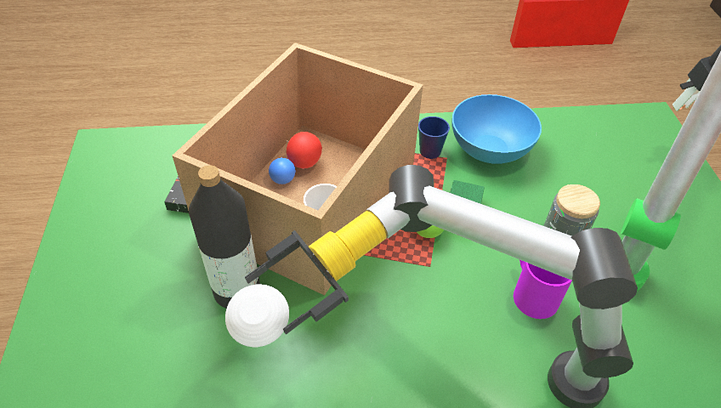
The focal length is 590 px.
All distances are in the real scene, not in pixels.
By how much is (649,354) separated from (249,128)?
858 mm

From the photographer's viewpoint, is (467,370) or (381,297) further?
(381,297)

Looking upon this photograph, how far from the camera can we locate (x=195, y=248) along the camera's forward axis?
1173 millimetres

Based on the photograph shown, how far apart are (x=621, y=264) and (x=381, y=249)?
538mm

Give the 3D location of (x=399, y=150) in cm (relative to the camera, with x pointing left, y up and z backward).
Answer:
(-7.8, 10.7, -119.8)

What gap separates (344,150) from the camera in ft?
4.477

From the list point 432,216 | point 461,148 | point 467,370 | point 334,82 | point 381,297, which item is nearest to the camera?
point 432,216

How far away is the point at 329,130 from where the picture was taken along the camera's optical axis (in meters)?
1.383

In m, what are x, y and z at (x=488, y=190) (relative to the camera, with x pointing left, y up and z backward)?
(-0.279, 0.029, -1.294)

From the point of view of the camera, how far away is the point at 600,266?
715 millimetres

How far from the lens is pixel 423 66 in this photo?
8.626 ft

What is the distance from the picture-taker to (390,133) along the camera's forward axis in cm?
110.3

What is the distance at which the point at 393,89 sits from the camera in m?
1.207

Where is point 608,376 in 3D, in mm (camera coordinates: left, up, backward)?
(-372, -259, -890)

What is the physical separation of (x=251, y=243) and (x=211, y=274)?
0.088 metres

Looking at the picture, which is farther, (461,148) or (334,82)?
(461,148)

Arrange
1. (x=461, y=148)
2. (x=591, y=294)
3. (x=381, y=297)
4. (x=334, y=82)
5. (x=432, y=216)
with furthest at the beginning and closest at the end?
(x=461, y=148) > (x=334, y=82) > (x=381, y=297) > (x=432, y=216) > (x=591, y=294)

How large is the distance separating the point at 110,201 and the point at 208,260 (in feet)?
1.313

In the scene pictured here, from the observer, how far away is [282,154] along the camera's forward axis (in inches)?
53.19

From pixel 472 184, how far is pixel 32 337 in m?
0.882

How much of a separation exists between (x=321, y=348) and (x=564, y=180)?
668 millimetres

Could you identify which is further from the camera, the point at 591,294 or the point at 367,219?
the point at 367,219

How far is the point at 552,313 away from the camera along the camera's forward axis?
1076mm
